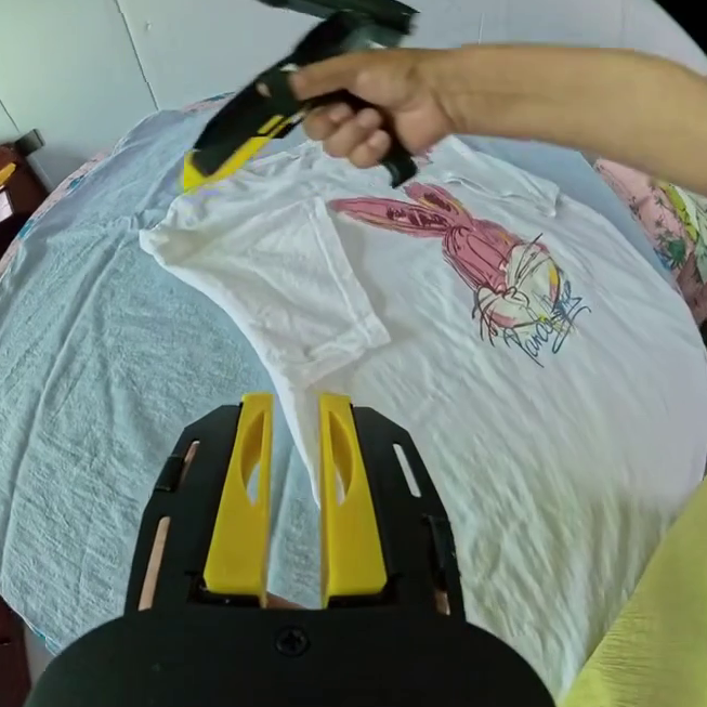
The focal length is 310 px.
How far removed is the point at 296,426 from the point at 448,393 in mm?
145

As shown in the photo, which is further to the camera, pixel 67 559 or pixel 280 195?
pixel 280 195

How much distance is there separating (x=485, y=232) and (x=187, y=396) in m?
0.440

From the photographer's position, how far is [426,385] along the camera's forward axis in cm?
28.6

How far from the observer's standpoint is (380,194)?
1.454 ft

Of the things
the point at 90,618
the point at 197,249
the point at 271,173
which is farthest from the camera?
the point at 271,173

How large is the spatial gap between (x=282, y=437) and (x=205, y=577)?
209 millimetres

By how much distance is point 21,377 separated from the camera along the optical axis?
262 mm

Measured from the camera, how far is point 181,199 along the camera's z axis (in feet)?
1.358

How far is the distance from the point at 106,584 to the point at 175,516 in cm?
26.5

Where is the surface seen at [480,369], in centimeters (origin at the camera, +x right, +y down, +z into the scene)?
(12.8, 1.3, 29.9)

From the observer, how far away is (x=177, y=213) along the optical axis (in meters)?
0.405

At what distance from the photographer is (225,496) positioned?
6.8 cm

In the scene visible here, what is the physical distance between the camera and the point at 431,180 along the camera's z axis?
0.478 metres

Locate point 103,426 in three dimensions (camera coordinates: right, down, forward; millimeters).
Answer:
(-263, 69, 243)

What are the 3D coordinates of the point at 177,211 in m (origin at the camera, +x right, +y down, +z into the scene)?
(-0.264, -0.237, 0.407)

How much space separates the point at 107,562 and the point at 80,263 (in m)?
0.474

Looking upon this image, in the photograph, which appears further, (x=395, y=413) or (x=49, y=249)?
(x=49, y=249)

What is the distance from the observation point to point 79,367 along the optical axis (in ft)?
0.903

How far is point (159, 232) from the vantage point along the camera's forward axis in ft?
1.260

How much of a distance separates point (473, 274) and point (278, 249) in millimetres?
241

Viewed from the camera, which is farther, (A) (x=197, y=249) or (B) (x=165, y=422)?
(A) (x=197, y=249)

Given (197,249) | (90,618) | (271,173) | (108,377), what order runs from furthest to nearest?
(271,173)
(197,249)
(108,377)
(90,618)
